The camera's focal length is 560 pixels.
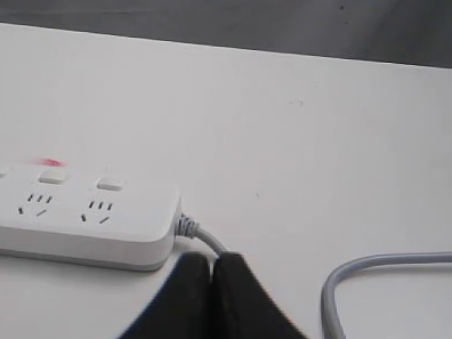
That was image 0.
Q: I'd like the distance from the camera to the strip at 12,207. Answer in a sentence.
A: The scene depth at the strip at 12,207 is 375 mm.
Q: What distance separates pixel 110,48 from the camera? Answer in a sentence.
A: From where the picture was taken, pixel 110,48 is about 674 mm away.
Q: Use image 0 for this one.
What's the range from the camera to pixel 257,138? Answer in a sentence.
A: Along the camera's viewing axis, pixel 257,138 is 518 mm out.
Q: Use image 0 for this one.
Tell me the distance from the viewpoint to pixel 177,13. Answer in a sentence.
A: Judging by eye, pixel 177,13 is 1224 mm from the camera.
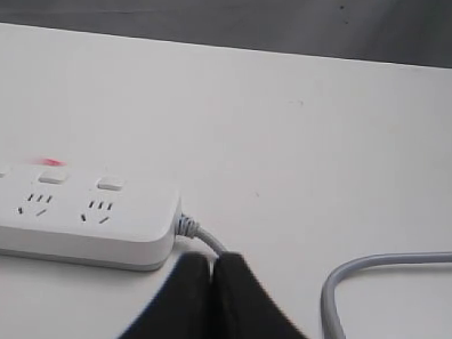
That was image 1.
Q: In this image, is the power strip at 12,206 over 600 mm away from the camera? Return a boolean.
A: False
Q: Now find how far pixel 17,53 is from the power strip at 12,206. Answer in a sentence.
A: The power strip at 12,206 and pixel 17,53 are 327 mm apart.
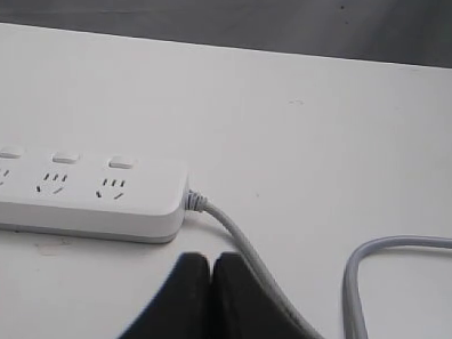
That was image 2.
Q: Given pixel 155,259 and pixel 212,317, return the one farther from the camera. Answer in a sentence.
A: In terms of distance to the camera, between pixel 155,259 and pixel 212,317 the larger belongs to pixel 155,259.
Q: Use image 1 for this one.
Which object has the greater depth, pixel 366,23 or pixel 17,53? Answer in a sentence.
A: Ranking pixel 366,23 and pixel 17,53 by depth, the farther comes out as pixel 366,23.
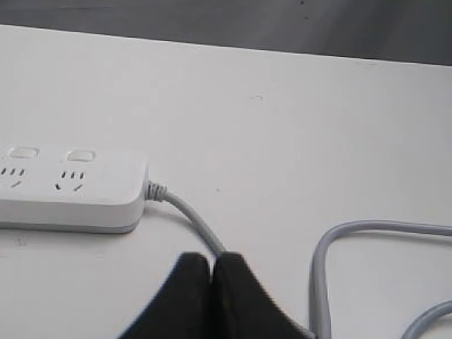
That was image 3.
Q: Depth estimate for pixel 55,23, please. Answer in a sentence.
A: From where the picture was taken, pixel 55,23 is about 1231 mm away.
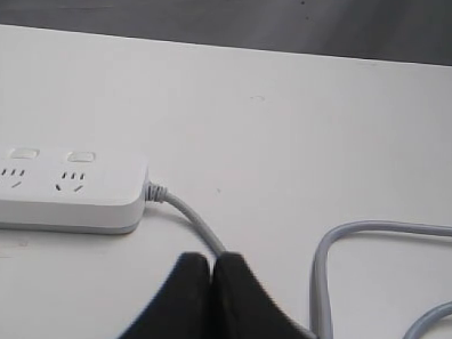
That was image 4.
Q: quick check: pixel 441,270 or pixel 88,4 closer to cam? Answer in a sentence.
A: Pixel 441,270 and pixel 88,4 differ in depth, and the closer of them is pixel 441,270.
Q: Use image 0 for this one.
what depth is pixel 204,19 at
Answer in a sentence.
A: Looking through the camera, pixel 204,19 is about 1229 mm away.
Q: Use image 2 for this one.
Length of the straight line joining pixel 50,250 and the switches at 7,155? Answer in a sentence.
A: Measured in 3D, the distance from pixel 50,250 to the switches at 7,155 is 90 mm.
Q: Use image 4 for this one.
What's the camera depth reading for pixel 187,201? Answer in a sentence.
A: The distance between the lens and pixel 187,201 is 431 mm.
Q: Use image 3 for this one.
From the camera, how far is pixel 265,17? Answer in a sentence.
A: Looking through the camera, pixel 265,17 is about 1226 mm away.
